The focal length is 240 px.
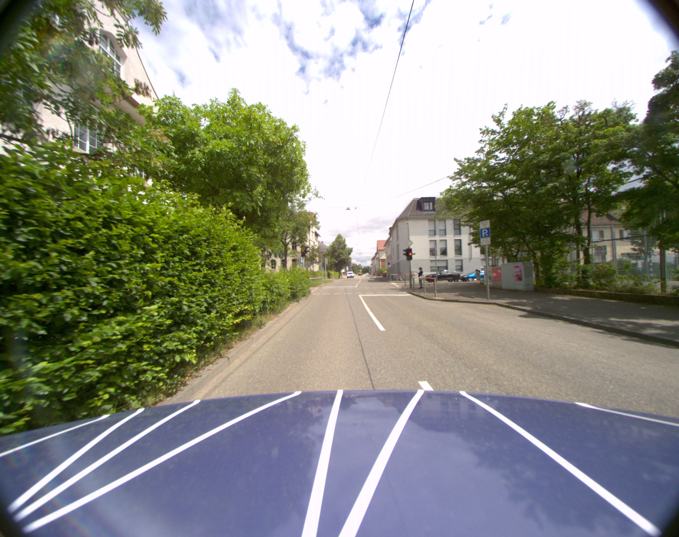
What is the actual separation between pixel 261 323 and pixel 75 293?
5256 mm

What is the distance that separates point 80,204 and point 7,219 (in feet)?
1.39

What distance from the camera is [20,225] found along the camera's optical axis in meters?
1.60

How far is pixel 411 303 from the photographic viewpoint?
11.8 meters

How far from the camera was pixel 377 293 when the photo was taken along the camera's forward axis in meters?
16.4

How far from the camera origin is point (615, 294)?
905 centimetres

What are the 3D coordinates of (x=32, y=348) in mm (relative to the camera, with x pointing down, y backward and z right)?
(480, -1485, -1919)

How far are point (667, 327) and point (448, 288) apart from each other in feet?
38.5

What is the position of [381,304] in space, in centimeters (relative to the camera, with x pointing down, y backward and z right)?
(157, -1110, 189)

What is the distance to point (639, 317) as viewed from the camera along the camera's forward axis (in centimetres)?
684

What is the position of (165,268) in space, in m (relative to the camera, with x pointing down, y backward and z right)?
(-0.03, -2.81, -2.06)

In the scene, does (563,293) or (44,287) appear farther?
(563,293)

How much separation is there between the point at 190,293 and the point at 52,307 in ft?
5.05

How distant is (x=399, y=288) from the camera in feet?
64.8

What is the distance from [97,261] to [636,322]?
10921mm

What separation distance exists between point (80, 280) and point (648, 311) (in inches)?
526

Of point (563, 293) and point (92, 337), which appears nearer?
point (92, 337)

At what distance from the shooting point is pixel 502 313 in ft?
28.6

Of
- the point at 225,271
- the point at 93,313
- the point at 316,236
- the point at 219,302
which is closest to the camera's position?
the point at 93,313

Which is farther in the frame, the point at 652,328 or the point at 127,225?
the point at 652,328

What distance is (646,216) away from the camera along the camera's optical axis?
747 cm

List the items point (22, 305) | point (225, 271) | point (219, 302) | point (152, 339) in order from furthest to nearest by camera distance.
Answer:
point (225, 271), point (219, 302), point (152, 339), point (22, 305)

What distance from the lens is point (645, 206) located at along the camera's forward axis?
24.6 ft
